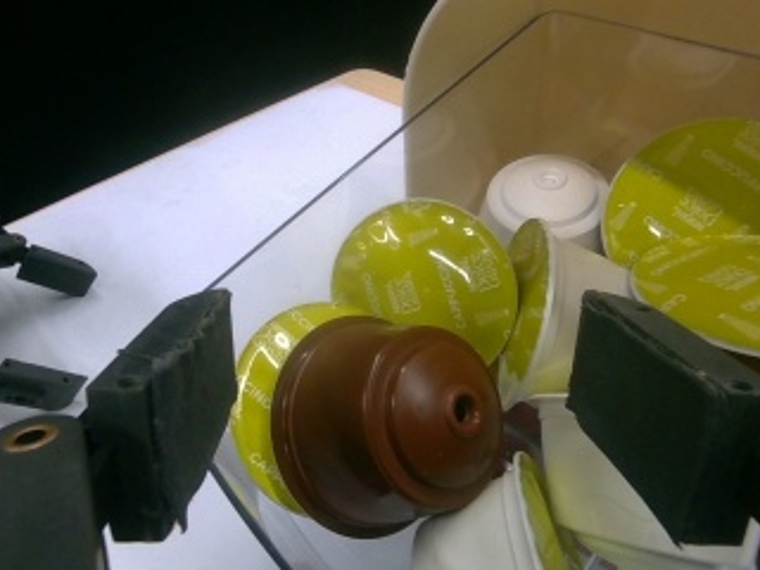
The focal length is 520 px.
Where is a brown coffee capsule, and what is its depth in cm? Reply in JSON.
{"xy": [385, 400], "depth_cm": 9.8}
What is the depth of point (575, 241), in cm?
15.0
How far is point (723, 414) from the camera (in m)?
0.061
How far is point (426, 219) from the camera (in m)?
0.140
